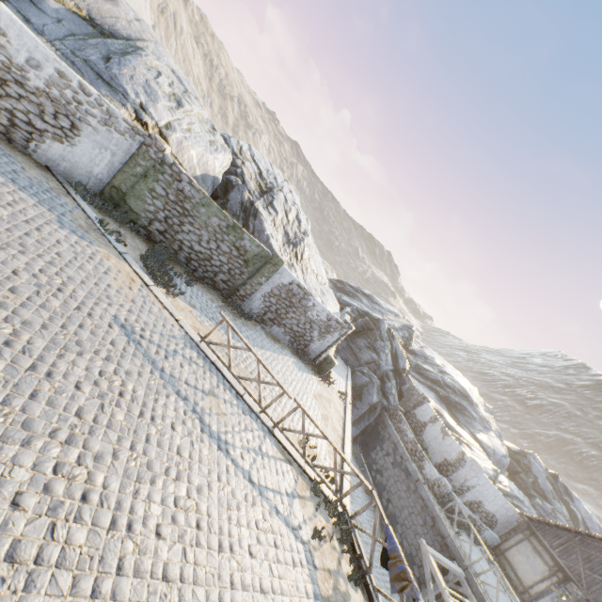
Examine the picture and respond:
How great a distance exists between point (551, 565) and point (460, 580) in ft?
24.9

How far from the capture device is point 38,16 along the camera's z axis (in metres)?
9.78

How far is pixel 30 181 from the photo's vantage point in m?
8.70

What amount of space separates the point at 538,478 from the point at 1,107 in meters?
47.9

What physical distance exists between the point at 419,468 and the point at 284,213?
19.3 meters

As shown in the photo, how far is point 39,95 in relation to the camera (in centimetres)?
891

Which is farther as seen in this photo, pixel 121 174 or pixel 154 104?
pixel 154 104

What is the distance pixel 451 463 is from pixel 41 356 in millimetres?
21474

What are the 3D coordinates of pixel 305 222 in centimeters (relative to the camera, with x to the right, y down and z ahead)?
(36, -675, 2586)

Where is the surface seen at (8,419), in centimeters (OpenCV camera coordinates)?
(-414, 167, 427)

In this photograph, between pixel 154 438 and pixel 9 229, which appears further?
pixel 9 229

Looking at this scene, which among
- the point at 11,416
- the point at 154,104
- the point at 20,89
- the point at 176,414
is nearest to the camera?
the point at 11,416

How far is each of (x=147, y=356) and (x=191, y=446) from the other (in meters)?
2.40

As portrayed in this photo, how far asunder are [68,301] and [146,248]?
5.24 meters

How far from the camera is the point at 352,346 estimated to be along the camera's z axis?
2588 centimetres

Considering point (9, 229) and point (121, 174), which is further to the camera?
point (121, 174)

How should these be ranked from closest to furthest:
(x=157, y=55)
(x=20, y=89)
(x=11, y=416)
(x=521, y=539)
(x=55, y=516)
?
(x=55, y=516), (x=11, y=416), (x=20, y=89), (x=157, y=55), (x=521, y=539)

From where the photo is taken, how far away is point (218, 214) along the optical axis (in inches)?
484

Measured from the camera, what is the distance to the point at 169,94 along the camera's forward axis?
1292 centimetres

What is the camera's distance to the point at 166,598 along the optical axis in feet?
13.8

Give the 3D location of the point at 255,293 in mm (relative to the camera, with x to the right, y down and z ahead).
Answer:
(-2182, -337, 14398)

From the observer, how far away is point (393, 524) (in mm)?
17297

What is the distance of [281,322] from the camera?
51.0 ft
